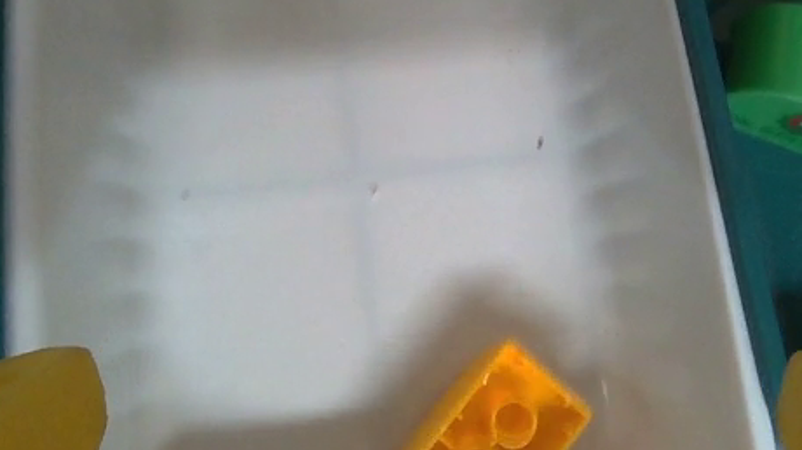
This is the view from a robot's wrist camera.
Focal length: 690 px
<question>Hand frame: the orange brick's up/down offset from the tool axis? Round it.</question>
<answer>Down by 3 inches</answer>
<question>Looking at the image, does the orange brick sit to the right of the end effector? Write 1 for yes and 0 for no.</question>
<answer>1</answer>
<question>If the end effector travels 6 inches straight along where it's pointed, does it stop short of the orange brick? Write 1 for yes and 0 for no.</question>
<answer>0</answer>
